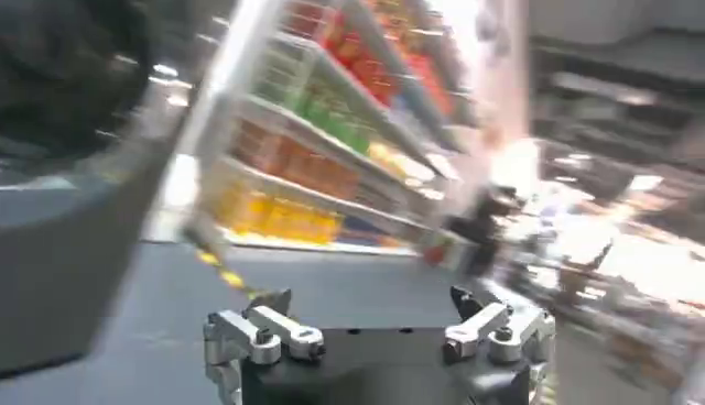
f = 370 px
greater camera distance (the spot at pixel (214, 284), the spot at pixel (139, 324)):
The spot at pixel (214, 284)
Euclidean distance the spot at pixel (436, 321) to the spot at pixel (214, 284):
158.0 centimetres
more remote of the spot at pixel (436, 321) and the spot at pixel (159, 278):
The spot at pixel (436, 321)
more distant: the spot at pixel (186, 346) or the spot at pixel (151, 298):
The spot at pixel (151, 298)
